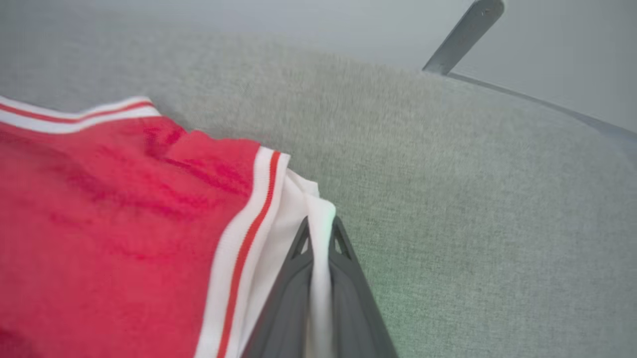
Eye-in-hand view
Not the pixel distance, the real one: how far is pixel [555, 313] from pixel [199, 51] (cm)? Roughly is fine. -> 29 cm.
How far is pixel [124, 81] to pixel [453, 233] (cm)? Roughly is fine. -> 23 cm.
Quick one: depth of pixel [222, 192] (cm)? Roughly is fine. -> 13 cm.
Tell me the distance from the viewpoint to pixel [453, 233]. Use cm. Roughly is fine. -> 15 cm.
